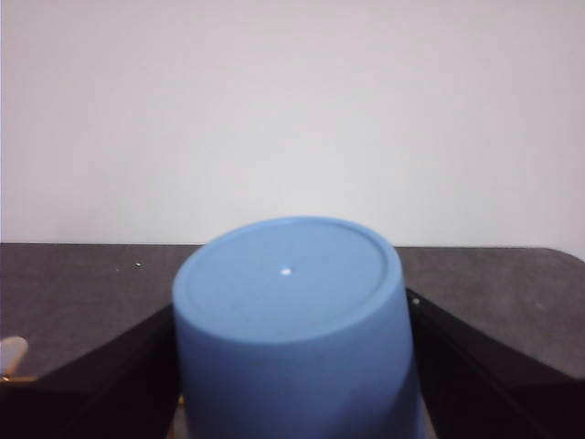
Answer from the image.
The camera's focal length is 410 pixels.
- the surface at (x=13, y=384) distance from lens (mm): 204
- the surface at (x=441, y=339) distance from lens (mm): 99
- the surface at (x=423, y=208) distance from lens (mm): 663
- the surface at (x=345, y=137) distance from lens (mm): 595
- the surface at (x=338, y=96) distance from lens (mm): 569
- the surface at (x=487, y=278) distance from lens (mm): 666
